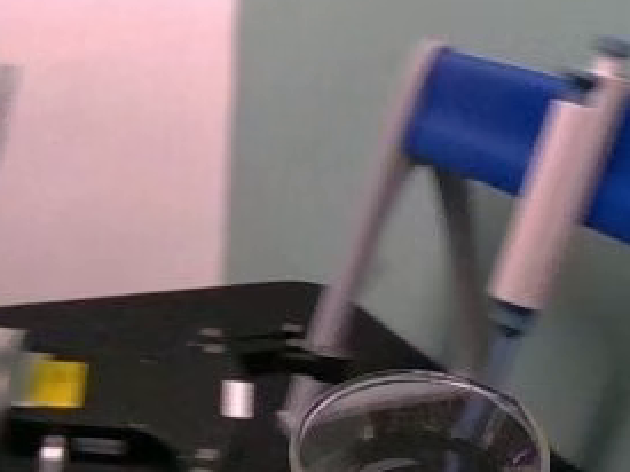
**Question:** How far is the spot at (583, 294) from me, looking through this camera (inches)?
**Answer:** 23.8 inches

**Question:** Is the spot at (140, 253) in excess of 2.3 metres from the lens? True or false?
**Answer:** false

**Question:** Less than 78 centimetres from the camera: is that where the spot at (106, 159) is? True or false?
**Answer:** false

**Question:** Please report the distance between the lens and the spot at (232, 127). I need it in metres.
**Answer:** 1.144 metres

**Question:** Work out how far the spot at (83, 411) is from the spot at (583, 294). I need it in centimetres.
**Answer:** 35.7 centimetres

